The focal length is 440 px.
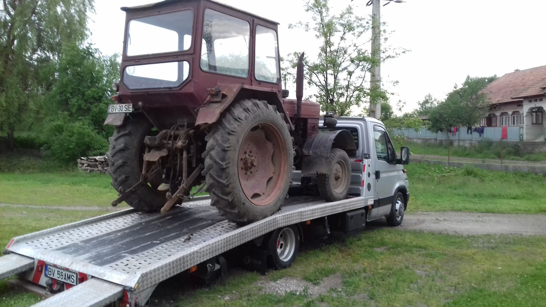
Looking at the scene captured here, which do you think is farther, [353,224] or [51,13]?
[51,13]

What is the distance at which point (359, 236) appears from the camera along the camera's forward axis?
27.2 ft

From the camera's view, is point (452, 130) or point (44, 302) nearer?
point (44, 302)

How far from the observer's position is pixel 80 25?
2362cm

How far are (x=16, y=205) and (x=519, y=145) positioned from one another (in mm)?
22523

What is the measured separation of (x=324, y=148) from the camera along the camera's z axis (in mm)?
6953

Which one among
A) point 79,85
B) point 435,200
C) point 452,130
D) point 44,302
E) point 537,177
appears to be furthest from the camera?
point 452,130

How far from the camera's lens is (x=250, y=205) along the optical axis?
17.7 feet

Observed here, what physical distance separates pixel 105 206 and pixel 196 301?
750 cm

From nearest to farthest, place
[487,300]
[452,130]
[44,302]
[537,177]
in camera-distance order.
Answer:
1. [44,302]
2. [487,300]
3. [537,177]
4. [452,130]

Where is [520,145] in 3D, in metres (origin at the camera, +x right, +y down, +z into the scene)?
(12.73, -0.42, 22.89)

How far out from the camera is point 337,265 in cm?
643

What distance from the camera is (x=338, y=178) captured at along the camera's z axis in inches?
293

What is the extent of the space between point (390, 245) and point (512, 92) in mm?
28343

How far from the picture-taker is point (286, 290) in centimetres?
529

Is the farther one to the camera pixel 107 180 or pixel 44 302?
pixel 107 180

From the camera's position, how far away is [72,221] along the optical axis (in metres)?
8.92

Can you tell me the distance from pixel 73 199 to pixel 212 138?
29.8 feet

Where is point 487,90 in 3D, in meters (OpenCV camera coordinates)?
(16.78, -4.93, 34.78)

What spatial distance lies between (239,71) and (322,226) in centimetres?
284

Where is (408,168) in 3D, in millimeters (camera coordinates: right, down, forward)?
(5906, 632, 19312)

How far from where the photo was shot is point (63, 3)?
23.0 m

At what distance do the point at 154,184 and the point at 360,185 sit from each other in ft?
11.7
